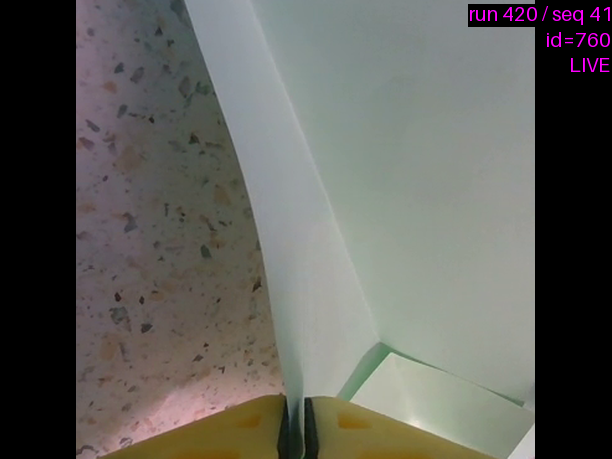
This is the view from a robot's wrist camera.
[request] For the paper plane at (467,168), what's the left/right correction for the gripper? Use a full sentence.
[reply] The side-to-side move that centers the gripper on the paper plane at (467,168) is 3.0cm to the right.
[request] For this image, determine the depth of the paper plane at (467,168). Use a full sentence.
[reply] In camera coordinates, the paper plane at (467,168) has a depth of 8.6cm.
